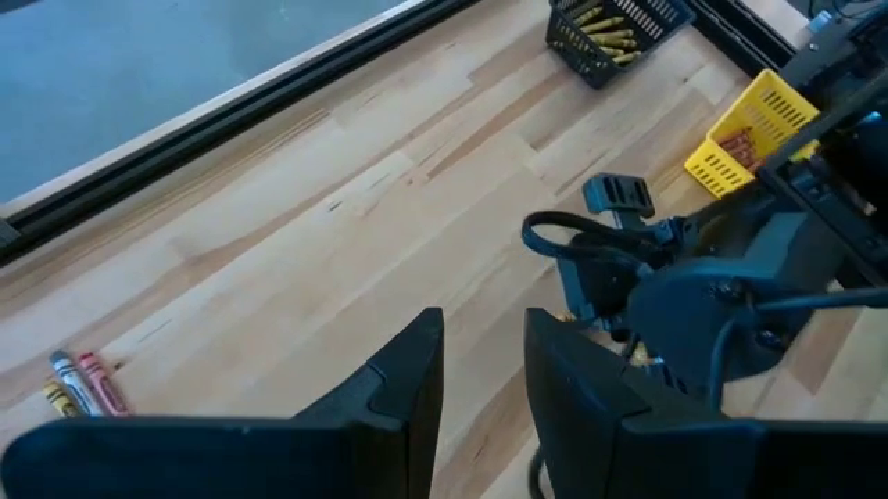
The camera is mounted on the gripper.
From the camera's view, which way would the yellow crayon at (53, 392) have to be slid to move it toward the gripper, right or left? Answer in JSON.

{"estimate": "right"}

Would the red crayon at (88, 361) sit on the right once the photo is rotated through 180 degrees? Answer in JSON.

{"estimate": "yes"}

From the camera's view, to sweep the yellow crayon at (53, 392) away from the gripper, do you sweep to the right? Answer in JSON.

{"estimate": "no"}

